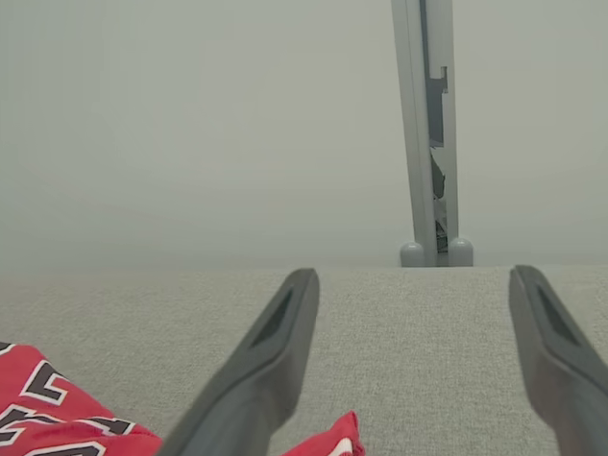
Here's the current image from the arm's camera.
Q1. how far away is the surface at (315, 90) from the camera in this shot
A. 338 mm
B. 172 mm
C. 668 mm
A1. C. 668 mm

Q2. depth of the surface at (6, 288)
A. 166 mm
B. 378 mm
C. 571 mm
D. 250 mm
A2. C. 571 mm

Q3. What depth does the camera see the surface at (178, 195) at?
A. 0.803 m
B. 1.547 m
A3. A. 0.803 m

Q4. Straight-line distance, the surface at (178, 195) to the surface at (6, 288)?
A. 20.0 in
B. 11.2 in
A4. B. 11.2 in

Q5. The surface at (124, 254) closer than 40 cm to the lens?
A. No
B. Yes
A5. A. No

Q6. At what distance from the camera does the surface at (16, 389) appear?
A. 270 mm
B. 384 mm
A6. A. 270 mm

